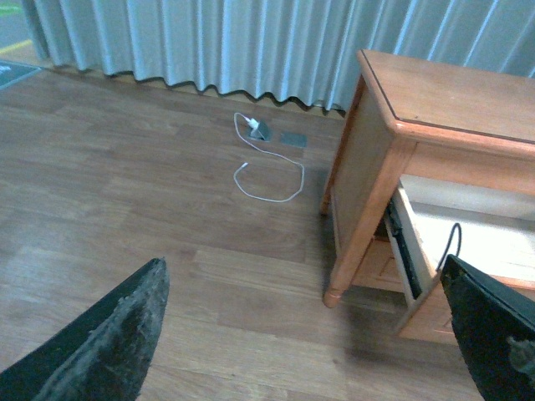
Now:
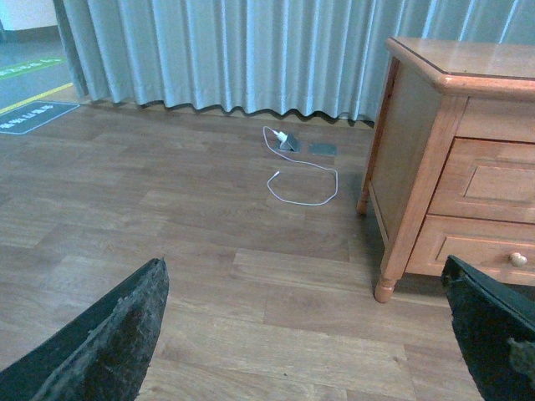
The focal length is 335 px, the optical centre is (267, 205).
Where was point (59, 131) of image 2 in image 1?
[17, 100]
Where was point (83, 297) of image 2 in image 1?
[40, 293]
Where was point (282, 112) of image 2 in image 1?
[256, 95]
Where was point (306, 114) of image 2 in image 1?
[280, 99]
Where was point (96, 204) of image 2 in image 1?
[56, 189]
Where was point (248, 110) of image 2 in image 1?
[222, 90]
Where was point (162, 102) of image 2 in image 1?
[132, 73]
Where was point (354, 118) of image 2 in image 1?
[328, 107]
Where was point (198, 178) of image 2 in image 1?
[164, 165]
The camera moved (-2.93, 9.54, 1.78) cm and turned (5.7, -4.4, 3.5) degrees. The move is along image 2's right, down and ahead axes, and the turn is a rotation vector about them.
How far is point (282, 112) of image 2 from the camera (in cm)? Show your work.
Same point in image 1: (256, 95)
Lens distortion: small
Corrected for the turn = (256, 95) rotated by (-5.7, 4.4, -3.5) degrees = (276, 131)
Shift in y = 131 - 112 = 19 px
Pixels from centre = 131 - 205 = -74 px
Depth = (focal length × move down - pixels from centre × move ahead) / shift = (335 × 9.54 - (-74) × 1.78) / 19 = (3195.9 - (-131.72)) / 19 = 3327.62 / 19 = 175.1 cm
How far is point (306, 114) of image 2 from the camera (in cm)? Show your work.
Same point in image 1: (280, 99)
Lens distortion: small
Corrected for the turn = (280, 99) rotated by (-5.7, 4.4, -3.5) degrees = (300, 133)
Shift in y = 133 - 114 = 19 px
Pixels from centre = 133 - 205 = -72 px
Depth = (focal length × move down - pixels from centre × move ahead) / shift = (335 × 9.54 - (-72) × 1.78) / 19 = (3195.9 - (-128.16)) / 19 = 3324.06 / 19 = 175.0 cm
